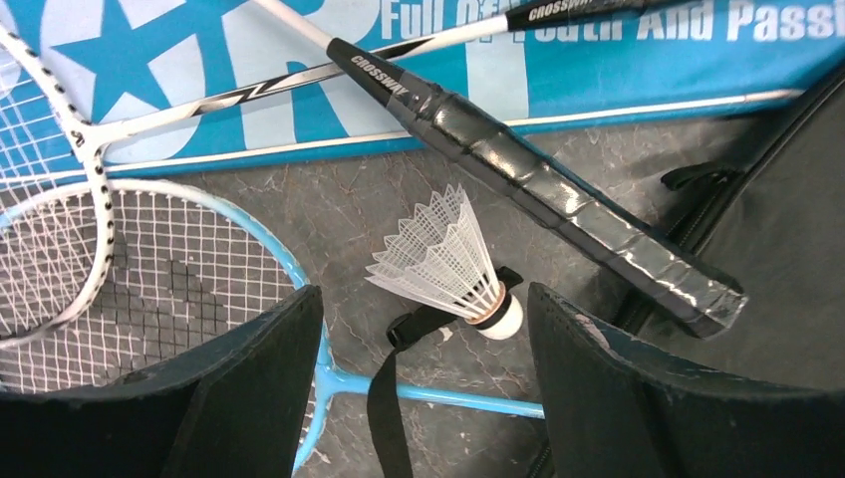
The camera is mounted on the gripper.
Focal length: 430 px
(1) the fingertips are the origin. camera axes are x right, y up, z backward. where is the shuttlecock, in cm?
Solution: (0.5, 0.6, -3.5)
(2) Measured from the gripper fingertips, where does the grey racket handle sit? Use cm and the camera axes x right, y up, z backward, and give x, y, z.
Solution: (11.1, -0.3, -2.3)
